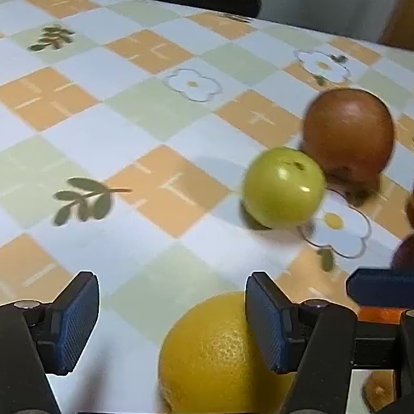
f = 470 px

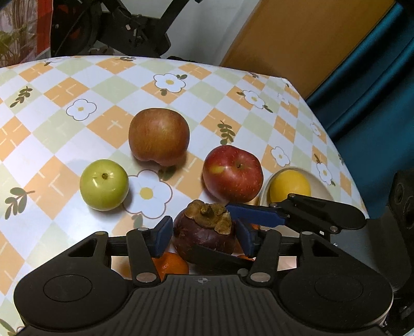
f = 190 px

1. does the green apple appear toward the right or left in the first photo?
Right
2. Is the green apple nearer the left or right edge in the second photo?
Left
